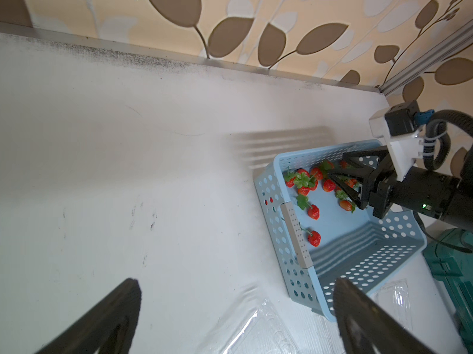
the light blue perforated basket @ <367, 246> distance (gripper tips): 428 millimetres
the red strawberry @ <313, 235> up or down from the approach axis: down
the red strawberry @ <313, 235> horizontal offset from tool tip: right 136 millimetres
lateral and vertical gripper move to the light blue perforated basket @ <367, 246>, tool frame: right 272 millimetres / down 223 millimetres
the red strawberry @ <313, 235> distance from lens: 354 millimetres
